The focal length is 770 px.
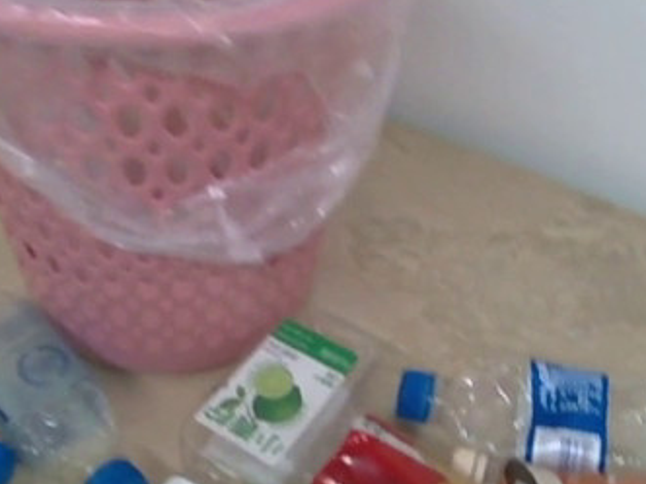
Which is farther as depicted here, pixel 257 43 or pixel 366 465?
pixel 366 465

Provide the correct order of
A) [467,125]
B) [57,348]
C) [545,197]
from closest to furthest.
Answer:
[57,348], [545,197], [467,125]

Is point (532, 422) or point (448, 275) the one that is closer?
point (532, 422)

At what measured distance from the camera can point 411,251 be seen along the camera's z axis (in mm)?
583

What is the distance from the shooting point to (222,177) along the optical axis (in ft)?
1.127

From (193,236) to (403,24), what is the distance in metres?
0.138

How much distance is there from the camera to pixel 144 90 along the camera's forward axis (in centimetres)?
29.4

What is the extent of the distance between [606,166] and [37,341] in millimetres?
468

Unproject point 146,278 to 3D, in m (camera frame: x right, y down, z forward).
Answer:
(-0.094, 0.020, 0.400)

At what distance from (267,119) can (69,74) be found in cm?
8.4

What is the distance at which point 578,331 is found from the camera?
1.773 feet

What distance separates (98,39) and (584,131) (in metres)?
0.471

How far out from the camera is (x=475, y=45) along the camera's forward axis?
65.4cm

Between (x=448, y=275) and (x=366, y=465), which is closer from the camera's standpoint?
(x=366, y=465)

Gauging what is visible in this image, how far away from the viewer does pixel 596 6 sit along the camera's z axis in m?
0.589

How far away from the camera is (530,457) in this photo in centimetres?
42.7

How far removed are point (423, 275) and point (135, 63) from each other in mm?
329

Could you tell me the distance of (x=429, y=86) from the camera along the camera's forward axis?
69.6cm

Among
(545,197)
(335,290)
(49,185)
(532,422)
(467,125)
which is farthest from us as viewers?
(467,125)

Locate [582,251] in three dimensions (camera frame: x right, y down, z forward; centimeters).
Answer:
(19.3, 0.8, 60.1)

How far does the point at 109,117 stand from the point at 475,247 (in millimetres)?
356

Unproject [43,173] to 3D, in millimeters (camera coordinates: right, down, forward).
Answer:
(-123, -30, 328)

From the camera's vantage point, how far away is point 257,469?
15.39 inches
